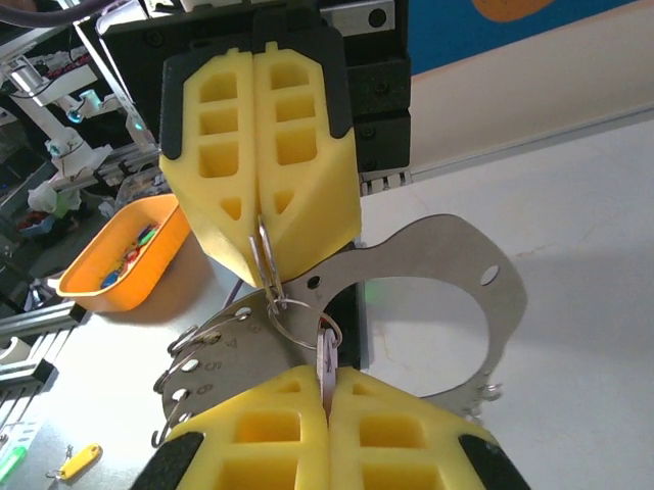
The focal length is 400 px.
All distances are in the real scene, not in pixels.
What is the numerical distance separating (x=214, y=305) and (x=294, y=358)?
0.498 m

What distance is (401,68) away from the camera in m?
0.142

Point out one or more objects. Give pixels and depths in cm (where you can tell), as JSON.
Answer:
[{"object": "pale lilac key", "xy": [327, 357]}, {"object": "keyring", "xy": [268, 267]}, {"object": "bench", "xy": [572, 226], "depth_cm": 48.0}]

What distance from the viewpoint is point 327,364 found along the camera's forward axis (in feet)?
0.286

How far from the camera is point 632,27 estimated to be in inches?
22.93

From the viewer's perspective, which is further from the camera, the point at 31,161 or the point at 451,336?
the point at 31,161

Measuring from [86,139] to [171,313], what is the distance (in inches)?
33.81

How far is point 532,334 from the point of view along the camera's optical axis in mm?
402

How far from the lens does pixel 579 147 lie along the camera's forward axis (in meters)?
0.575

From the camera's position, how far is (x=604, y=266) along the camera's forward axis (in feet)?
1.405

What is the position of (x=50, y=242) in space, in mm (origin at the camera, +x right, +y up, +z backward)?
(-2042, 18, -2959)

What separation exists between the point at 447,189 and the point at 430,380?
311mm

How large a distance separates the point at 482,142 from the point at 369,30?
646mm

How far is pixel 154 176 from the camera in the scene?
3.107ft

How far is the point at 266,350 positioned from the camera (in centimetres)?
12.7

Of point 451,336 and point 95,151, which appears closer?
point 451,336

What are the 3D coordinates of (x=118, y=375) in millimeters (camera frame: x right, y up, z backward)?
(-293, -185, -565)

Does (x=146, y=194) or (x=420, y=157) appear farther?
(x=146, y=194)
